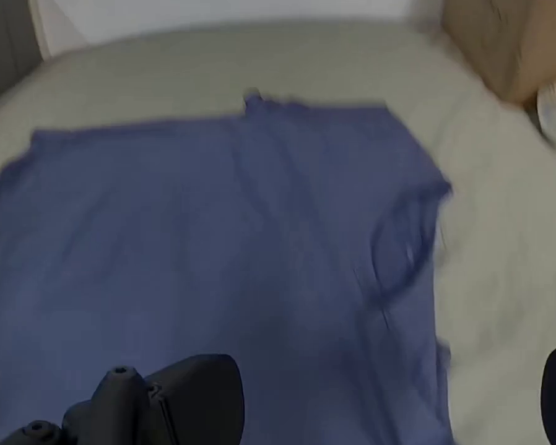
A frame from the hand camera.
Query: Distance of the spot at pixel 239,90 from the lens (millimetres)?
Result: 581 millimetres
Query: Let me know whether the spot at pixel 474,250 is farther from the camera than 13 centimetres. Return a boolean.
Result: True
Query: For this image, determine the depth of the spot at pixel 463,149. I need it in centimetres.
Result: 39.3 centimetres
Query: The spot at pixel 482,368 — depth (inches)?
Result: 8.4 inches
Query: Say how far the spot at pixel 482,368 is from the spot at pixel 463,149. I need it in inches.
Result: 11.3 inches
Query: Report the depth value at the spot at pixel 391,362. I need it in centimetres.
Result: 23.2 centimetres
